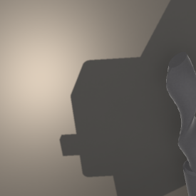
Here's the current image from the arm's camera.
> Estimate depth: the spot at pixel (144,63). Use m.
0.098 meters.
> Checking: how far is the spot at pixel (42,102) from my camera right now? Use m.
0.107 meters.
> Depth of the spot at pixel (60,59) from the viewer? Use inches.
3.9 inches.
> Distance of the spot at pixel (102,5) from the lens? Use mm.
89 millimeters.
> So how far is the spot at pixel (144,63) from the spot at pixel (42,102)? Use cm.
3.9 centimeters.
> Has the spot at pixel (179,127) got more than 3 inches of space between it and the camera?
Yes.
